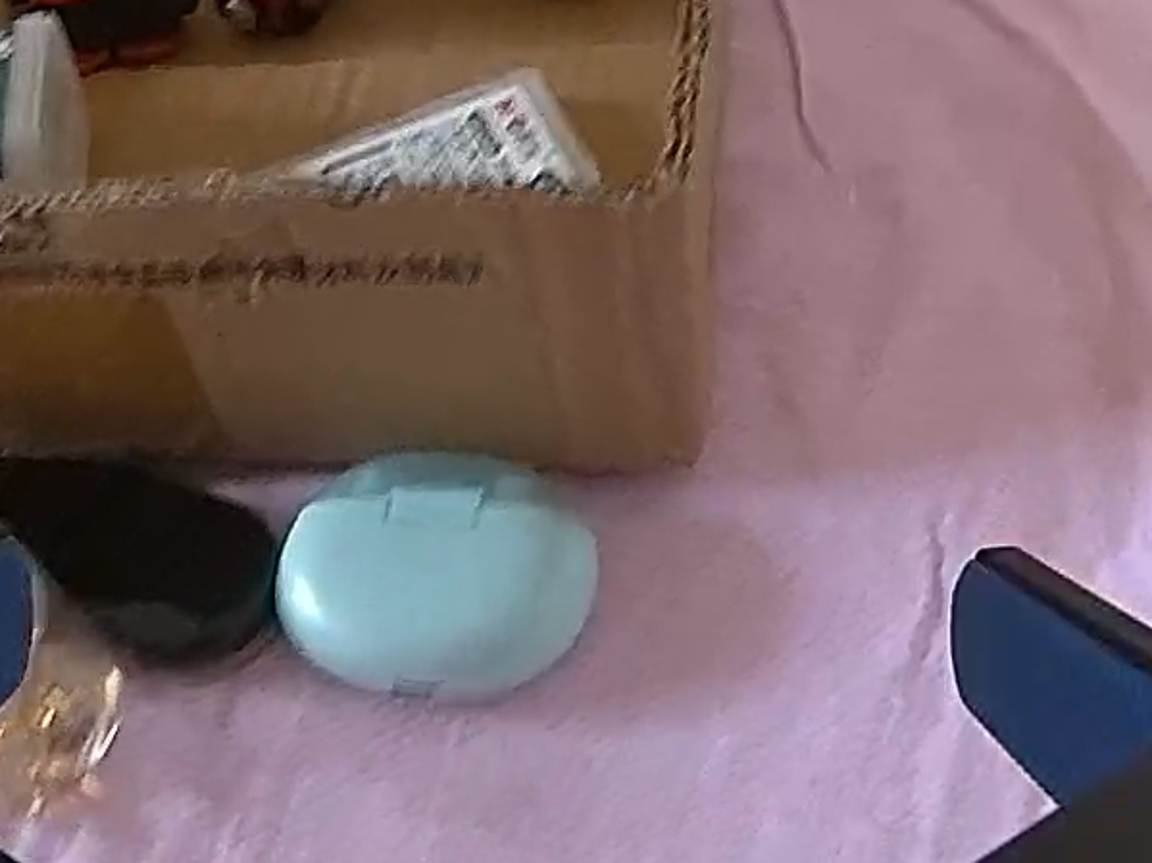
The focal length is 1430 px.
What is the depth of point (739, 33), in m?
0.393
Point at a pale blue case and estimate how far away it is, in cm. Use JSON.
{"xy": [431, 577], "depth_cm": 24.8}
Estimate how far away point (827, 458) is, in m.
0.281
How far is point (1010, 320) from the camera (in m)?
0.301
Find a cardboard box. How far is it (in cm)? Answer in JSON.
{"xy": [208, 308], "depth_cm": 25.9}
